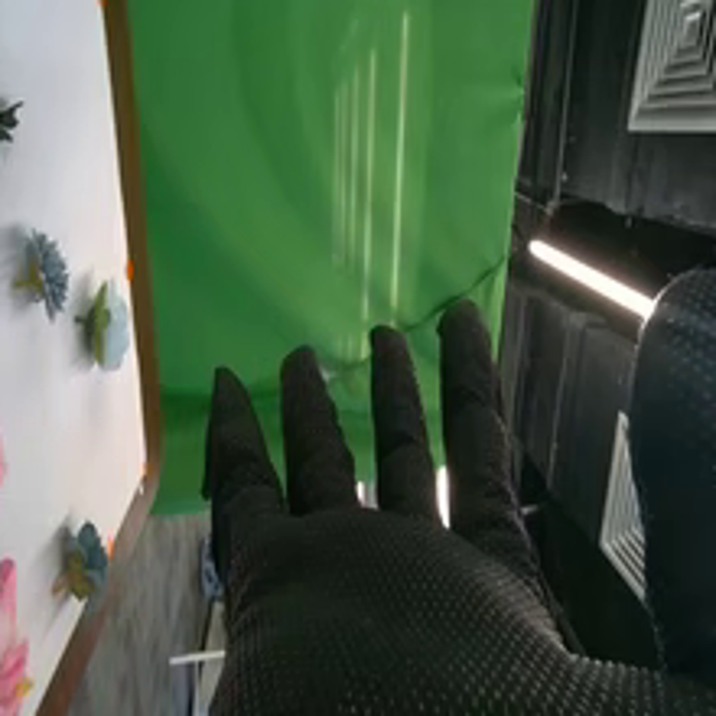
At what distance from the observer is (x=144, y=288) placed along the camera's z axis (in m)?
0.492

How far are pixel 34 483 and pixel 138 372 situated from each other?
0.198m

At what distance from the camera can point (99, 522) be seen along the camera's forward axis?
1.190ft

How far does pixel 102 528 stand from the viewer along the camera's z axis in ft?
1.214

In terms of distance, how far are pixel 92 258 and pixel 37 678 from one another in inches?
8.26

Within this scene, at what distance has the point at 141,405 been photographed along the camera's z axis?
0.472 meters

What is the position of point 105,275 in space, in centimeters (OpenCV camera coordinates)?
(-26.6, -4.9, 38.5)

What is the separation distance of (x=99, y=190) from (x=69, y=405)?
0.436 ft

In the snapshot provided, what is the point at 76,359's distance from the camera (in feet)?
1.086

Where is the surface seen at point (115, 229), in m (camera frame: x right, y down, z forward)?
(-0.273, -0.081, 0.410)

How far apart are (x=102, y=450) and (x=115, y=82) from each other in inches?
9.29

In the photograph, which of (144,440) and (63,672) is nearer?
(63,672)

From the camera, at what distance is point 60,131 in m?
0.313

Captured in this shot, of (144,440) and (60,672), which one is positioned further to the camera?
(144,440)

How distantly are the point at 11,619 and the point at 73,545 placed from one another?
0.068 metres

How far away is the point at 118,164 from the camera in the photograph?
0.420 meters

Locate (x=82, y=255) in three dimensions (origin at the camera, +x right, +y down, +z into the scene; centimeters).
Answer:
(-26.0, -5.5, 34.4)

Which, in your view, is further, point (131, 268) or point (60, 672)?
point (131, 268)

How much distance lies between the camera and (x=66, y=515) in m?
0.313

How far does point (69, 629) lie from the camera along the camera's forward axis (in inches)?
12.47

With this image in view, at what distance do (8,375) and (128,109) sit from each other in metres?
0.270
